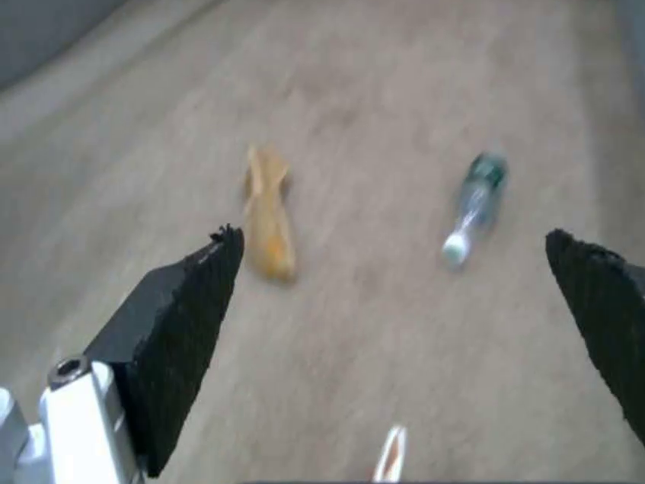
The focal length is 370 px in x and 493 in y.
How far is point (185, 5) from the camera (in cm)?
99.3
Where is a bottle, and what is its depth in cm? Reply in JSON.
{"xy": [474, 207], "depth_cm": 54.3}
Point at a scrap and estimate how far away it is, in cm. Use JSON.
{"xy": [269, 227], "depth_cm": 51.1}
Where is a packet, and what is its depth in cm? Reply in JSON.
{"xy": [390, 456], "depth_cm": 30.3}
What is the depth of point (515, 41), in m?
0.985
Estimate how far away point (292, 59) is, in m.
0.859
